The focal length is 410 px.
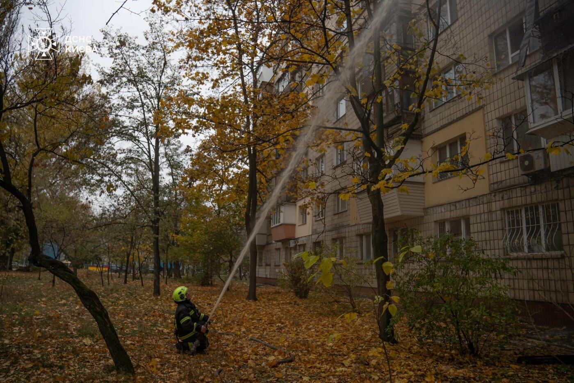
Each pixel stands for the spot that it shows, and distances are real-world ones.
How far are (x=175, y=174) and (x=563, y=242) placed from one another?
18.1 m

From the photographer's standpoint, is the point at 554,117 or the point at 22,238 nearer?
the point at 554,117

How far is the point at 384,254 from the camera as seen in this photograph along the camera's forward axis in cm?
869

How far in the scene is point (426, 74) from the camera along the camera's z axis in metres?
8.54

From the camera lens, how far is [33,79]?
26.0ft

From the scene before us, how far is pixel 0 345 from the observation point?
302 inches

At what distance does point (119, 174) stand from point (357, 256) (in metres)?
12.1

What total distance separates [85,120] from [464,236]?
1351 cm

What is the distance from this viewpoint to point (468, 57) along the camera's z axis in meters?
13.7

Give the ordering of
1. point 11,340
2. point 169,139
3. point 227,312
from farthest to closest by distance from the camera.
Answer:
point 169,139, point 227,312, point 11,340

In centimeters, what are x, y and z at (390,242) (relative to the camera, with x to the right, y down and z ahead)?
(444, 218, 1755)

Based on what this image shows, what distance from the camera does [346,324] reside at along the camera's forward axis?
11.4 metres

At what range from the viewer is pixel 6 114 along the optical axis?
10289mm

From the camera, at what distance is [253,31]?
496 inches

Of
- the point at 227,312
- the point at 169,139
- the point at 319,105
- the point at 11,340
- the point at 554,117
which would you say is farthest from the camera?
the point at 169,139

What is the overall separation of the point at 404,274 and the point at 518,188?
5.53 metres

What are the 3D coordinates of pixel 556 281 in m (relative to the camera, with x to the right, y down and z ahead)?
(6.57, 2.19, 9.92)

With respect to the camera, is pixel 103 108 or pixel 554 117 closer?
pixel 554 117

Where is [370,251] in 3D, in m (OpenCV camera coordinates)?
(3.99, 2.91, 19.58)

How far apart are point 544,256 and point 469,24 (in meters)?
8.26

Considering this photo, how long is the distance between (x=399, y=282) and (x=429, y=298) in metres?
0.76

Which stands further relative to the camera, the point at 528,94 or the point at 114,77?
the point at 114,77

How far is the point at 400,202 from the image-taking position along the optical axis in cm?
1548
